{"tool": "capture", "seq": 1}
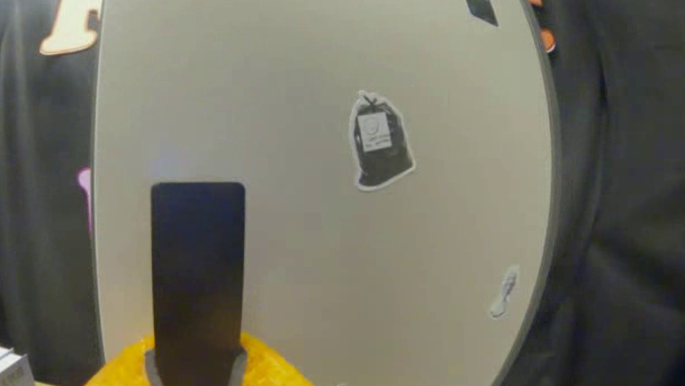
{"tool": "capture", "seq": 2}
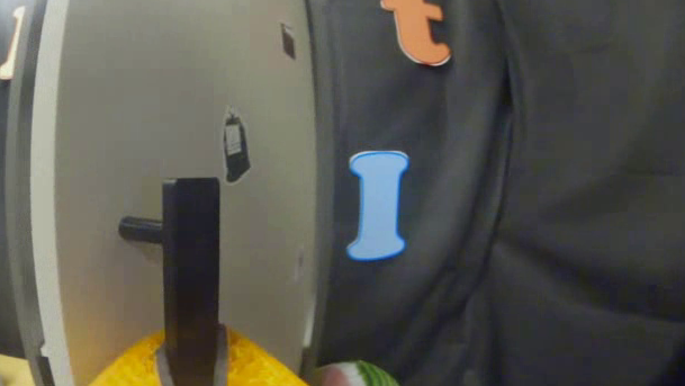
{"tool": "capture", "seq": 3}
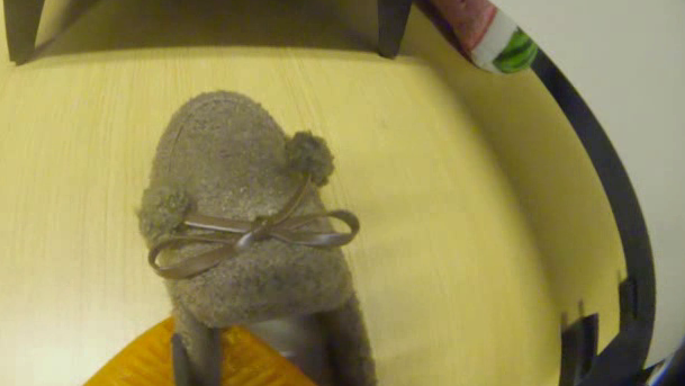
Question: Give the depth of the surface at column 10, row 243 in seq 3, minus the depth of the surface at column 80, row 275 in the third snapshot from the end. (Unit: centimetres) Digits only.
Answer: -47.4

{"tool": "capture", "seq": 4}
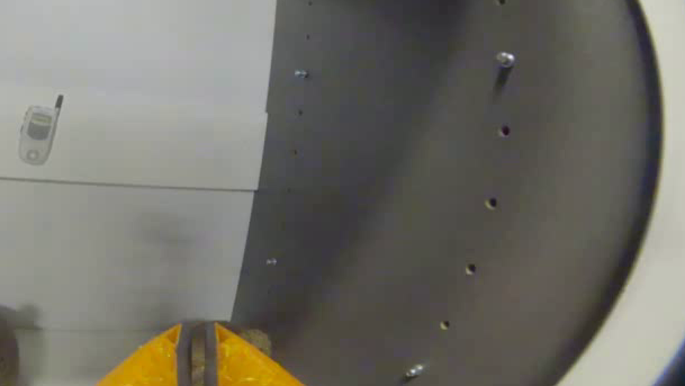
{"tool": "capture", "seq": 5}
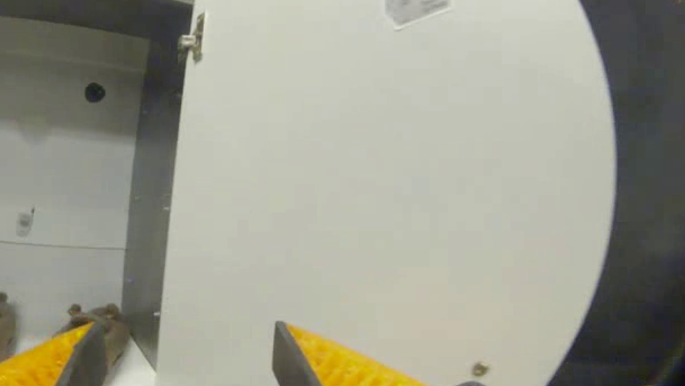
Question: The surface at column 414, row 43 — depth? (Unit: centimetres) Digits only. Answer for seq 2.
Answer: 97.8

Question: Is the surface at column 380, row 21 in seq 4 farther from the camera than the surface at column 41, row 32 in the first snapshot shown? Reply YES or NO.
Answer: NO

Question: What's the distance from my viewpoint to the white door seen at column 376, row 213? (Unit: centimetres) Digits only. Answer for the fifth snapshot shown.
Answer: 19.0

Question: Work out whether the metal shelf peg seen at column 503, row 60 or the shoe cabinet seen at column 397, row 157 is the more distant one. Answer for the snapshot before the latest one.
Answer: shoe cabinet

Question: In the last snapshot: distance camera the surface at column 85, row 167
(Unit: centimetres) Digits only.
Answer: 50.6

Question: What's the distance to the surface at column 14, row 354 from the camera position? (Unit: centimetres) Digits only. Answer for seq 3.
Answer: 11.3

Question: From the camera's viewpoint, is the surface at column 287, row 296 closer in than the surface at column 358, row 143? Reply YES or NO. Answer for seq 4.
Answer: NO

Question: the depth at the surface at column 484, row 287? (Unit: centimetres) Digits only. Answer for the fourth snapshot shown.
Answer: 13.8

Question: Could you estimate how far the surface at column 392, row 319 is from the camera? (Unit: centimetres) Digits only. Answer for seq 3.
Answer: 21.1

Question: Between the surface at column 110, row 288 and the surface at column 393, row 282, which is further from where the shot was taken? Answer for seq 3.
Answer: surface at column 393, row 282

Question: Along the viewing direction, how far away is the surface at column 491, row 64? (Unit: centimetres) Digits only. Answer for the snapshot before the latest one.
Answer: 13.6

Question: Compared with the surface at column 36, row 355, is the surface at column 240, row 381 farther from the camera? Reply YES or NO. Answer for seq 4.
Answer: NO

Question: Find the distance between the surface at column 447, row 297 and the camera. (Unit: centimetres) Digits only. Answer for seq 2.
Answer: 105.5

